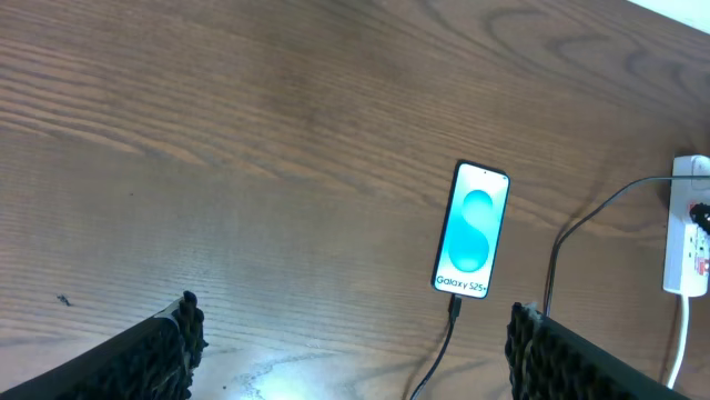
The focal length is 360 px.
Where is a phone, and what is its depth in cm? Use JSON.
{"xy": [462, 273], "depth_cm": 43.8}
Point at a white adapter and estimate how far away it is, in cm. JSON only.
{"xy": [686, 270], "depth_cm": 51.3}
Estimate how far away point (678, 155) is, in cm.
54.8
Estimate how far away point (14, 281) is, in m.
0.323
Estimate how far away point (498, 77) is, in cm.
46.4
